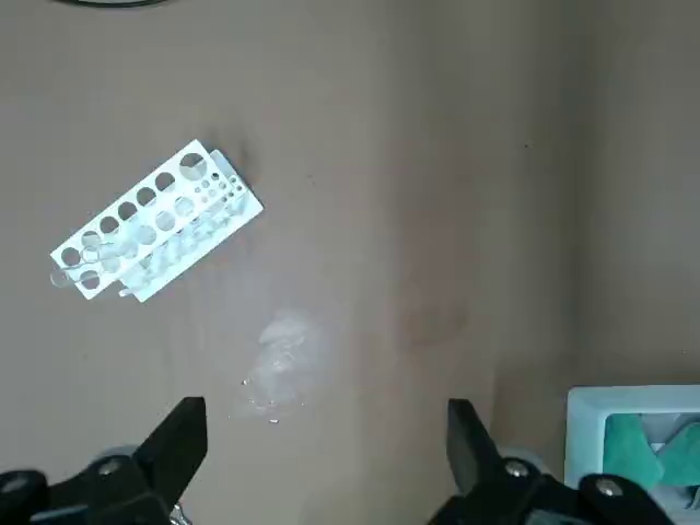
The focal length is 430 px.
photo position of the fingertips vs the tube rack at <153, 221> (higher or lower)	lower
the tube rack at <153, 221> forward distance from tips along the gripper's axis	33.9cm
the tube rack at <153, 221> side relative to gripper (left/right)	left
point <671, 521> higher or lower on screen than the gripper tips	lower
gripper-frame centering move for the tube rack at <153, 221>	22.7cm left, then 6.2cm up
